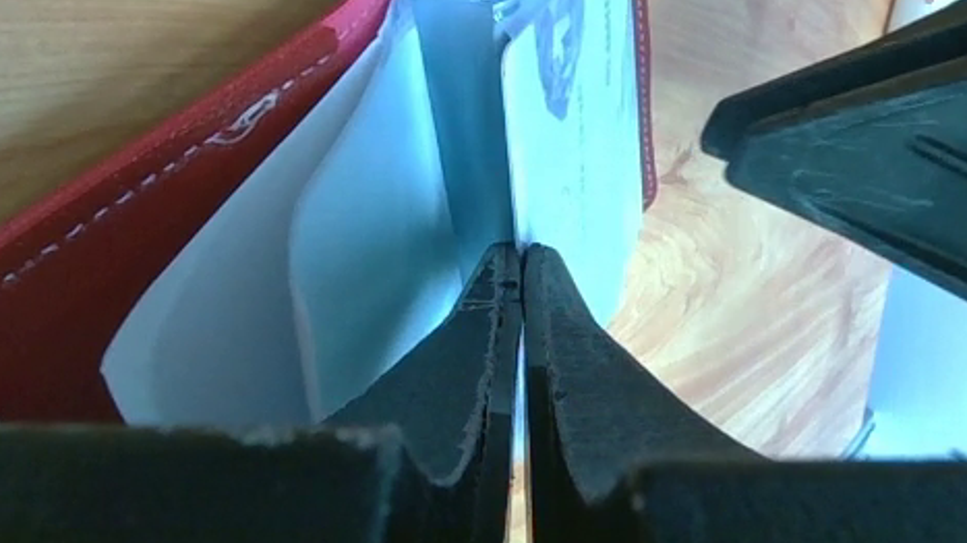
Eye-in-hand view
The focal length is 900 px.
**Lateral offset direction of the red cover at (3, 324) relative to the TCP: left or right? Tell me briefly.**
The lateral correction needed for the red cover at (3, 324) is to the left.

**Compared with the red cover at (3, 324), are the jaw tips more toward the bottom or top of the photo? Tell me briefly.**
The jaw tips are closer to the top edge than the red cover at (3, 324).

